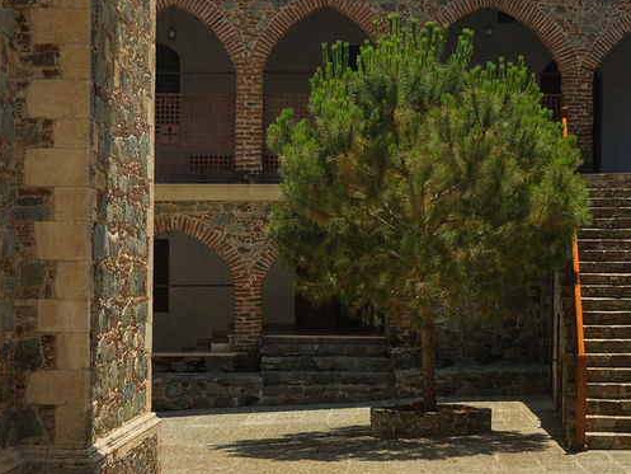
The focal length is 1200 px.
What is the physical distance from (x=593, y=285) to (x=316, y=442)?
3717mm

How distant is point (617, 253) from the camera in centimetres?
1425

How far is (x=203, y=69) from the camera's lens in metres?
20.4

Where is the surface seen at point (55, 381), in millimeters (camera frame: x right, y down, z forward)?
(-1528, 847, 7179)

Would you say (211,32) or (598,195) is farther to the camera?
(211,32)

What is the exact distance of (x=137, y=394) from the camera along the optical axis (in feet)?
29.6

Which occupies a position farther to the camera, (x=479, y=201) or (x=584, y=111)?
(x=584, y=111)

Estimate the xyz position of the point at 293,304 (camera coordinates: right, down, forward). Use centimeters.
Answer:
(-38, 118, 2127)

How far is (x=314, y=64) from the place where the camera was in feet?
67.9

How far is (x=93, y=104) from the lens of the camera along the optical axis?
7.38 meters

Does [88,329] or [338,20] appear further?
[338,20]

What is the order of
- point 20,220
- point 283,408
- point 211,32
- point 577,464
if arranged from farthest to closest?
point 211,32
point 283,408
point 577,464
point 20,220

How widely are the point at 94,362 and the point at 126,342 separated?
3.37 ft

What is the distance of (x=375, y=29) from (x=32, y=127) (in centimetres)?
1145

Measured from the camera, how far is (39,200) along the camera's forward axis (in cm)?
715

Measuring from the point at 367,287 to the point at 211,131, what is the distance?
702 centimetres

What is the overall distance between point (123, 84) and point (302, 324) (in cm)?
1301

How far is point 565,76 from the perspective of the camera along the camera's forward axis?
60.7 ft

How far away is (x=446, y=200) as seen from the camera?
12423 millimetres

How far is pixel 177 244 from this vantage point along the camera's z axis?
20832 mm

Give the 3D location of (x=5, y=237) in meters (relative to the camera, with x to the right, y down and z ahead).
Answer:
(-1.76, 0.00, 6.93)

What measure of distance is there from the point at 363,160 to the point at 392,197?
1.61ft

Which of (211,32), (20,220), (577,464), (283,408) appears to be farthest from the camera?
(211,32)
